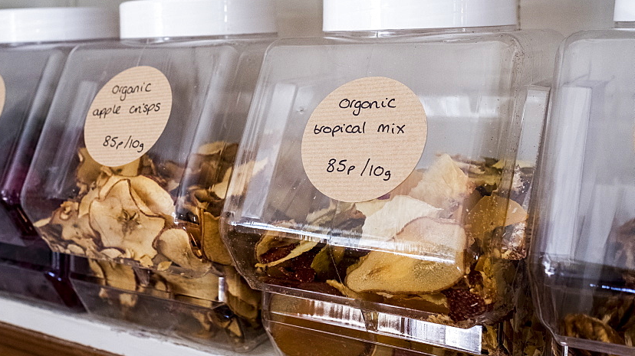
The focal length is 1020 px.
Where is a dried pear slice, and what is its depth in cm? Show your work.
Pixel: (414, 260)
Endpoints: (347, 285), (466, 240)
Apparent span = √((466 - 347)² + (285 - 240)²) = 127 px
Actual span ≈ 6.6 cm
Depth = focal length · actual span / apparent span = 1020 · 6.6 / 127 = 53.0 cm
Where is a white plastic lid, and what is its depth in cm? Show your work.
Pixel: (419, 6)
Endpoints: (324, 9), (514, 3)
Apparent span = √((514 - 324)² + (9 - 3)²) = 190 px
Actual span ≈ 10.9 cm
Depth = focal length · actual span / apparent span = 1020 · 10.9 / 190 = 58.5 cm
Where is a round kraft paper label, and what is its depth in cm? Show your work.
Pixel: (363, 139)
Endpoints: (316, 187), (412, 92)
Apparent span = √((412 - 316)² + (187 - 92)²) = 135 px
Actual span ≈ 7.5 cm
Depth = focal length · actual span / apparent span = 1020 · 7.5 / 135 = 56.7 cm
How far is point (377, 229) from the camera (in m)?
0.54
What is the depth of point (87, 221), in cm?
64.7
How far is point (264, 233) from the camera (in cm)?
57.9
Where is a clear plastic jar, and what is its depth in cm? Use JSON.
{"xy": [396, 153], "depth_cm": 55.6}
